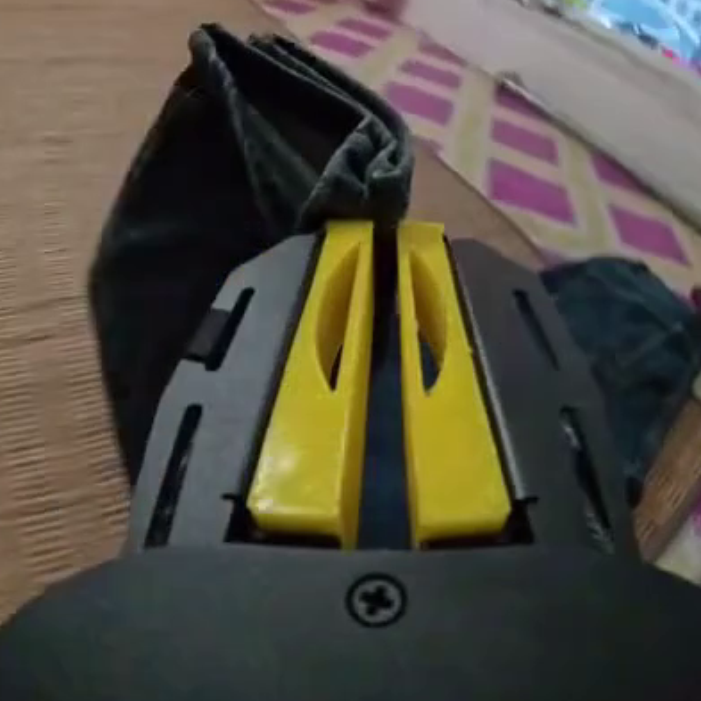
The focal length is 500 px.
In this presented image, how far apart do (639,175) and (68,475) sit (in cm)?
127.8

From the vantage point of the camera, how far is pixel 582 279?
654 millimetres

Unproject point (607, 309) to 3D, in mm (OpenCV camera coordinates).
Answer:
(342, -42, 617)

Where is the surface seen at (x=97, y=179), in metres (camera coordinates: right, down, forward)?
(-0.323, -0.196, 0.563)

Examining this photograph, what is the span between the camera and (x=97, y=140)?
0.615 m

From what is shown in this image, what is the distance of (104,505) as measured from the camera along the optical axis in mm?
346

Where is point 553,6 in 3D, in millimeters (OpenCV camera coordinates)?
(614, -1011, 1178)

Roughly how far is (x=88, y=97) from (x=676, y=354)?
957 millimetres

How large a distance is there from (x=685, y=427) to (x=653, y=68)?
1.006 m

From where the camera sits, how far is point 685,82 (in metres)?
0.951

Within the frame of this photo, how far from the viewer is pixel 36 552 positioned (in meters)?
0.309

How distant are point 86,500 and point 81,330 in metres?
0.159

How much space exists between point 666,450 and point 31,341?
65.6cm

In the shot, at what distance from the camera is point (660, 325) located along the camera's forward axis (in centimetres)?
60.7

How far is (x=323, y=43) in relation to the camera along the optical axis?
1178 millimetres

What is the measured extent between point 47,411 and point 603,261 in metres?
0.725

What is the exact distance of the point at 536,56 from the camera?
4.078ft

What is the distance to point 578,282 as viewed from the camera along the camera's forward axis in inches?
25.43
